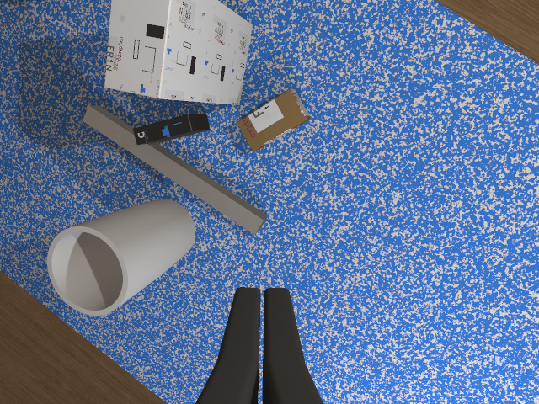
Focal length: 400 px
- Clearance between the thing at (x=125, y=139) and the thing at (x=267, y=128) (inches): 2.3 inches
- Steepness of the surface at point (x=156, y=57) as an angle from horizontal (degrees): 0°
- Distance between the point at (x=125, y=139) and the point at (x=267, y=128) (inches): 6.5 inches
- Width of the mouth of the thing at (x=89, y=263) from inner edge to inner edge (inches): 2.8 inches
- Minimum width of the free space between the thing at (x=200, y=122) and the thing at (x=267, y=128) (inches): 1.5 inches
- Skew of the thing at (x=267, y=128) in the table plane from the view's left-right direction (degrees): 30°
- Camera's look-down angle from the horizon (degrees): 71°
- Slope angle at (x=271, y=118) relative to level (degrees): 0°
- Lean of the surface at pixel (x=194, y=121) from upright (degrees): 1°
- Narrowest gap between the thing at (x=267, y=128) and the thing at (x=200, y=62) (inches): 0.7 inches
